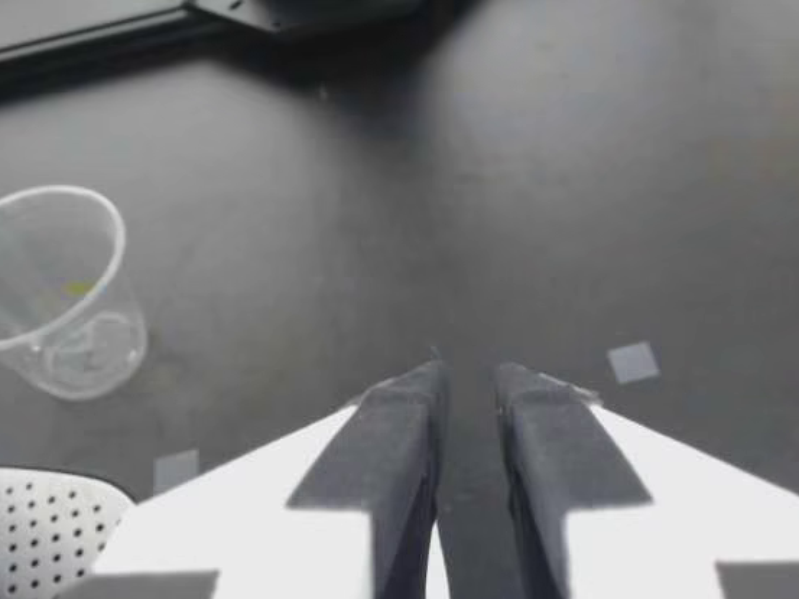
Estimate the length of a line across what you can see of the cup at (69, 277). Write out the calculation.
Real size ≈ 9.8 cm
Endpoints: (69, 186), (69, 399)
Size in pixels = 399 - 186 = 213 px
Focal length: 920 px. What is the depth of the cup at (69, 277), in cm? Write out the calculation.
Depth = focal length * real size / size in pixels = 920 * 9.8 / 213 = 42.3 cm
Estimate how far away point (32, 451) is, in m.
0.42
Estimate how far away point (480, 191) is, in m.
0.48
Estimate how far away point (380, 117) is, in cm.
51.5
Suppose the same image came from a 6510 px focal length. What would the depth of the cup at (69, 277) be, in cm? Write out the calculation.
Depth = focal length * real size / size in pixels = 6510 * 9.8 / 213 = 299.5 cm
